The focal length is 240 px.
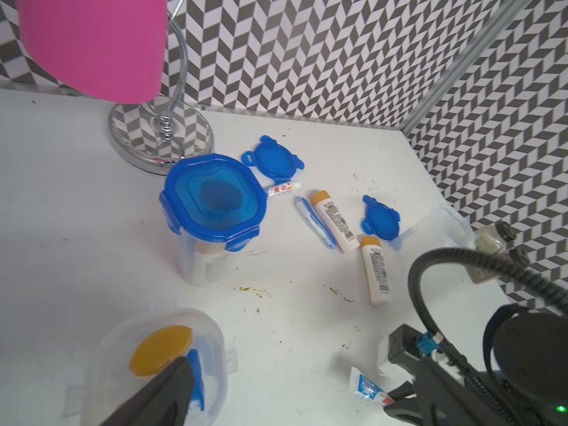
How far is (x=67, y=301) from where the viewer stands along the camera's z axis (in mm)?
254

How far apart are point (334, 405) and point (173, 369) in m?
0.303

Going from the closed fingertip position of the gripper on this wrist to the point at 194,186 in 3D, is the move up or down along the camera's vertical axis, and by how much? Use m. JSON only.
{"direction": "up", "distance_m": 0.077}

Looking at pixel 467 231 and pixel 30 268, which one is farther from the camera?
pixel 467 231

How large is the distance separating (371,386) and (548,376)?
0.626 ft

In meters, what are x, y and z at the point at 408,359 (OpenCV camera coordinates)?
(0.117, 0.130, 0.213)

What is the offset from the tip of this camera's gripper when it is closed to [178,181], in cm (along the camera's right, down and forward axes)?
(-9.5, -8.1, 12.1)

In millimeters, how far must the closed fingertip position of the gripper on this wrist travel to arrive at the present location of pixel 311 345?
264

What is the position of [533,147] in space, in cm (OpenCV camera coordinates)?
(59.0, -14.8, 55.0)

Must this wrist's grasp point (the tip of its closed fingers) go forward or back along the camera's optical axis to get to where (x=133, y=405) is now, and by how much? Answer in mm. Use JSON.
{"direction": "back", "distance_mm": 28}

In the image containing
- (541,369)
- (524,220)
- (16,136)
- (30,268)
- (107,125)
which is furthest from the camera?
(524,220)

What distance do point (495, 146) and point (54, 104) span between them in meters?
0.914

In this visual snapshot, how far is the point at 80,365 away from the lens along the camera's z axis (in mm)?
232

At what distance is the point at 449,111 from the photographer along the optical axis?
0.702m

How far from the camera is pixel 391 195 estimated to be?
58.1 centimetres

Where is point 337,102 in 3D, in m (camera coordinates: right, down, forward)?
(0.142, -0.265, 0.629)

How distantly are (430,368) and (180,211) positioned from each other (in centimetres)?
18.8

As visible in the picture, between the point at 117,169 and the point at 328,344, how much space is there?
1.248 ft

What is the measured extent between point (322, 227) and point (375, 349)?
201 millimetres

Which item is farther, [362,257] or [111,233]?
[362,257]

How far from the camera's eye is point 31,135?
331 millimetres

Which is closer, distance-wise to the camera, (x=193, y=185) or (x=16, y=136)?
(x=193, y=185)

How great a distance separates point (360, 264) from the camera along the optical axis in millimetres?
431

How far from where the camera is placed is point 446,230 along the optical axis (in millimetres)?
356

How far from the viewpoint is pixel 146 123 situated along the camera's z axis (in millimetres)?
385

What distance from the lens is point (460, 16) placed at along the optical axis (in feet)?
1.875

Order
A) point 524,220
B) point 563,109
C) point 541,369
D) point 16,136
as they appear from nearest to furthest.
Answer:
point 541,369 → point 16,136 → point 563,109 → point 524,220
